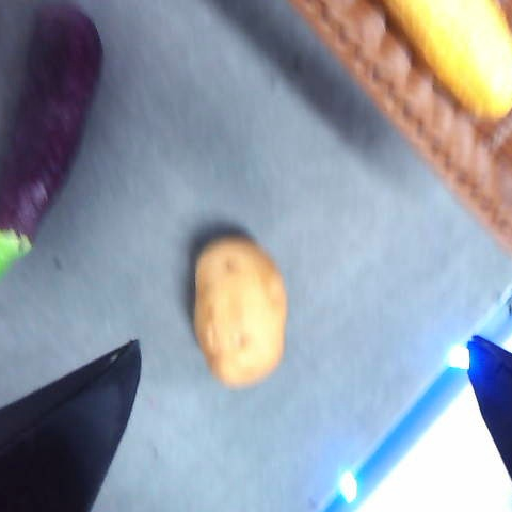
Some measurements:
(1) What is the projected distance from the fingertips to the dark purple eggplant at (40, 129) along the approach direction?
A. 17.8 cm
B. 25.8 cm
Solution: A
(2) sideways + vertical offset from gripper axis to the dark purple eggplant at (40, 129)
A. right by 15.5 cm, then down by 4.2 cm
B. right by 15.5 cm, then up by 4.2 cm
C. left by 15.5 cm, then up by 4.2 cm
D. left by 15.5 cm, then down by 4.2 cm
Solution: C
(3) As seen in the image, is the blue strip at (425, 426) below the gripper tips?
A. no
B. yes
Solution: B
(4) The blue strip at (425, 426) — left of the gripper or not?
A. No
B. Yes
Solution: A
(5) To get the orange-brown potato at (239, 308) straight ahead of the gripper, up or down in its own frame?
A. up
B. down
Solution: B
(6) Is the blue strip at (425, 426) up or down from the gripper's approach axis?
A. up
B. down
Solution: B
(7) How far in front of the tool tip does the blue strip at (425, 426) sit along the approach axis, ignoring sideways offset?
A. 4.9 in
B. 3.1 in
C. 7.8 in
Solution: C
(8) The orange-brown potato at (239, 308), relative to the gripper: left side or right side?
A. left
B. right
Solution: A
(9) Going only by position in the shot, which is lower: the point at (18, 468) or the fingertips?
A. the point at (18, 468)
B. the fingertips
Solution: A
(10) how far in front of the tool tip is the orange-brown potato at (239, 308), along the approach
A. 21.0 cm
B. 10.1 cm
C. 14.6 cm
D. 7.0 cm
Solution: C
